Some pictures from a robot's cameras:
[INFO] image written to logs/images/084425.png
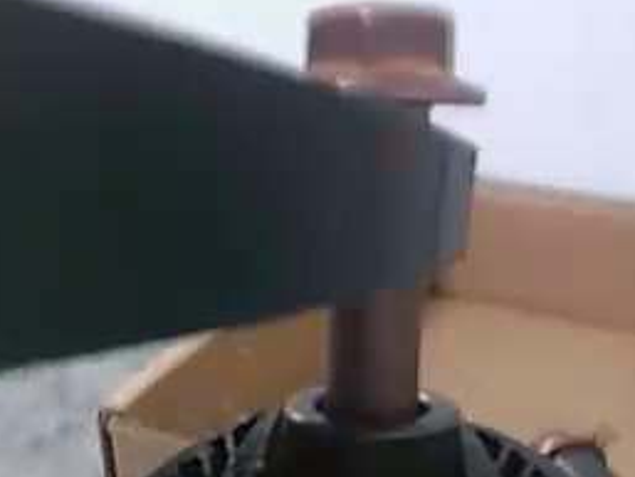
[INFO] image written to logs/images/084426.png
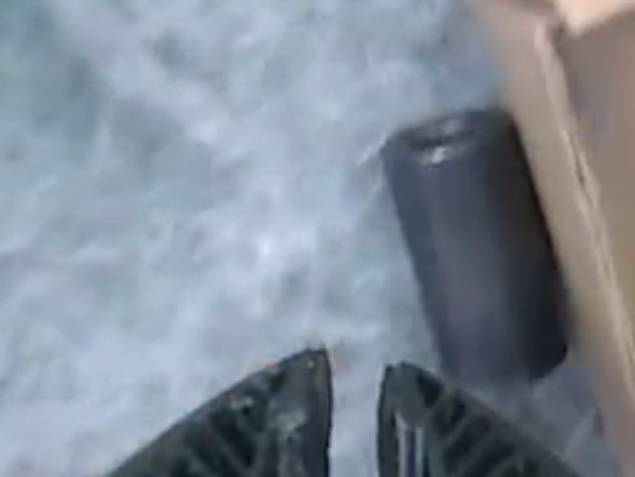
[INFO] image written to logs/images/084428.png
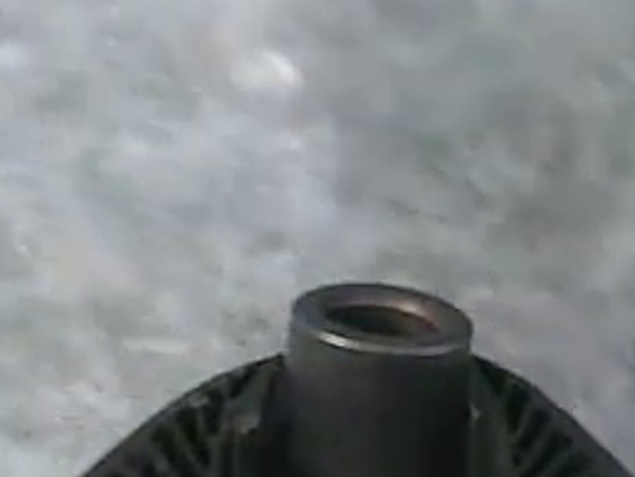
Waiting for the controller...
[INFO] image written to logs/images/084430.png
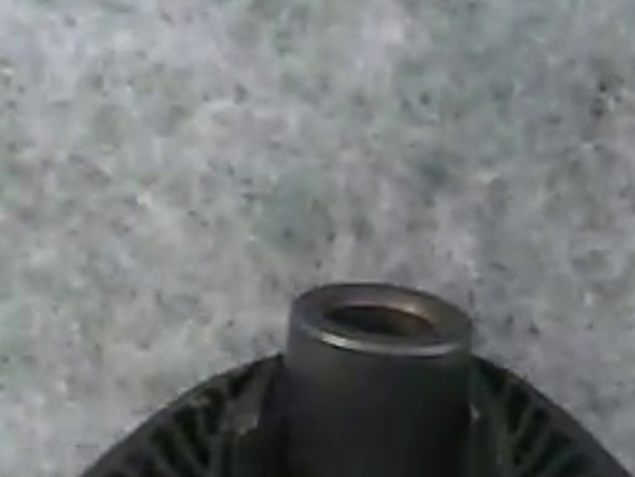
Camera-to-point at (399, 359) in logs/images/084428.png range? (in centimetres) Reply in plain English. 10.3 centimeters, roughly.
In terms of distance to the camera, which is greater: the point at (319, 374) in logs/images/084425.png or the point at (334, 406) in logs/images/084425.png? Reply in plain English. The point at (319, 374) in logs/images/084425.png, by depth.
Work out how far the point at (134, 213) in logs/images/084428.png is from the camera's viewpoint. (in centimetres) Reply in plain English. Roughly 14.2 centimeters.
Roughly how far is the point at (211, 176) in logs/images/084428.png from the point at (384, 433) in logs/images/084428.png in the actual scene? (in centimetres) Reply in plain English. It's about 4.8 centimeters.
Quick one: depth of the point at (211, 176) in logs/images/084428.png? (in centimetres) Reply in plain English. Around 14.0 centimeters.
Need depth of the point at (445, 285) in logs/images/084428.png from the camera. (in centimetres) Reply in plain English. About 13.9 centimeters.
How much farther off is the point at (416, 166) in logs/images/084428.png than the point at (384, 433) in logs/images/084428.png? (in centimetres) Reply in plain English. Something like 3.3 centimeters.
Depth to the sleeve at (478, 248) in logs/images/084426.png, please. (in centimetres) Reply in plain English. 13.5 centimeters or so.
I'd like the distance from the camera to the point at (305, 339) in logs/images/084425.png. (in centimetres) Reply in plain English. The point at (305, 339) in logs/images/084425.png sits about 29.2 centimeters away.
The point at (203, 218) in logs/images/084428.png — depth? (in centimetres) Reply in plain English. Roughly 14.1 centimeters.
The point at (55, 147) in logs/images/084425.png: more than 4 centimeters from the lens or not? yes
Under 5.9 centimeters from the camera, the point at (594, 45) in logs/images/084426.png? no
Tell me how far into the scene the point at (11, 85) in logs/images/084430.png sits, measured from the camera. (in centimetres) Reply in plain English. Roughly 12.1 centimeters from the viewpoint.
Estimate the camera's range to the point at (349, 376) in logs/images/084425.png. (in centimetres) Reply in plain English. Estimated at 10.8 centimeters.
